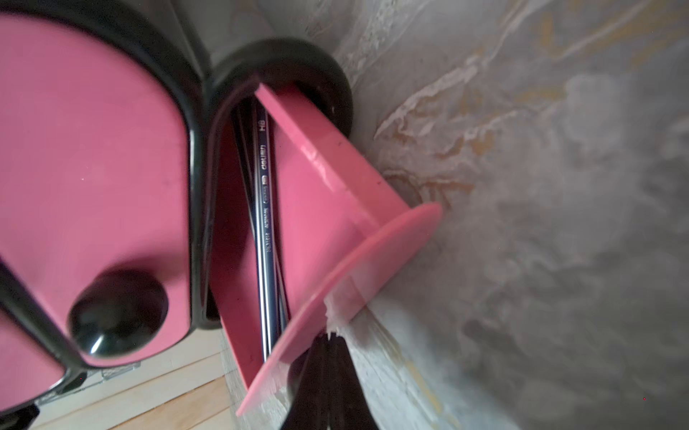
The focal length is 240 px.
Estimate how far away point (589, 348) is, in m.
0.056
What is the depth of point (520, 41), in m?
0.060
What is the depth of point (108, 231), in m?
0.084
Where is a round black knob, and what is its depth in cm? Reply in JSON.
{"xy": [118, 312], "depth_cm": 9.1}
